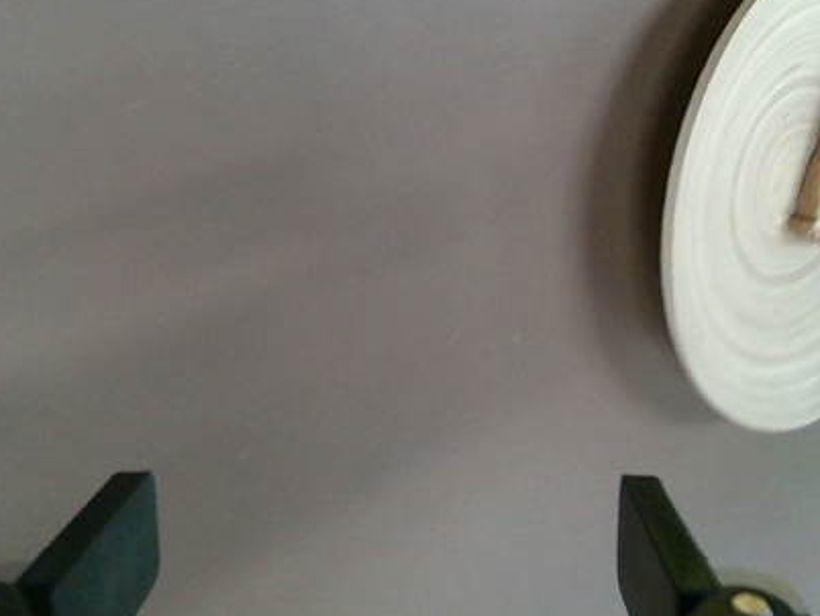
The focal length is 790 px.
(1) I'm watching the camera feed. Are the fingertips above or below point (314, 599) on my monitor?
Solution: above
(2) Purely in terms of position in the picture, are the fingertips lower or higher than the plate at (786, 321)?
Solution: lower
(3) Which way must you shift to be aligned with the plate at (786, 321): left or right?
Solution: right
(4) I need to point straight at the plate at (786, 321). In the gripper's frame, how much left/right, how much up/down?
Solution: 23.4 cm right; 3.1 cm down
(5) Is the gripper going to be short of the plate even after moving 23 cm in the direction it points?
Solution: yes
